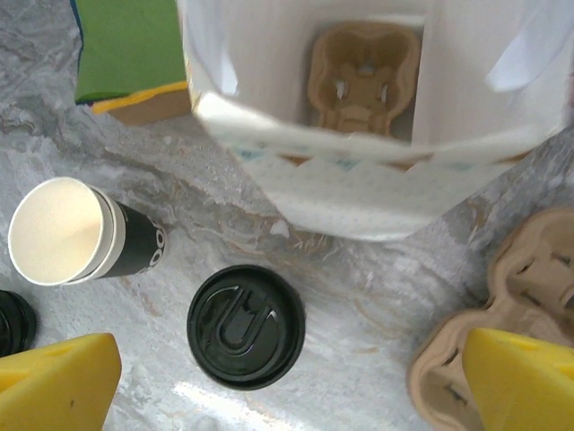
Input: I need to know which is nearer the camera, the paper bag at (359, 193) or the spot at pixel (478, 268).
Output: Of the paper bag at (359, 193) and the spot at pixel (478, 268), the lower depth value goes to the paper bag at (359, 193).
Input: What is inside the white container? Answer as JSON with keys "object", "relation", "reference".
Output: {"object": "brown cup carrier", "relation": "in", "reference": "white container"}
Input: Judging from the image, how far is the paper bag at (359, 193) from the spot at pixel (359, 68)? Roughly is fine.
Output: Taking depth into account, the paper bag at (359, 193) and the spot at pixel (359, 68) are 10 inches apart.
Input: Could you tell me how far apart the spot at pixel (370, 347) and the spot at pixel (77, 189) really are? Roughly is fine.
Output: The estimated distance from the spot at pixel (77, 189) to the spot at pixel (370, 347) is 12 inches.
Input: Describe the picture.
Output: From above, a gray marbled surface holds paper cups, black lids, brown molded carriers, a green item and an open white container, with yellow gripper fingers at the lower edges.
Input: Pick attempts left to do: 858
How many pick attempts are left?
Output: 858 pick attempts
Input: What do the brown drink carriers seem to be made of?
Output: They seem to be made of molded paper pulp.
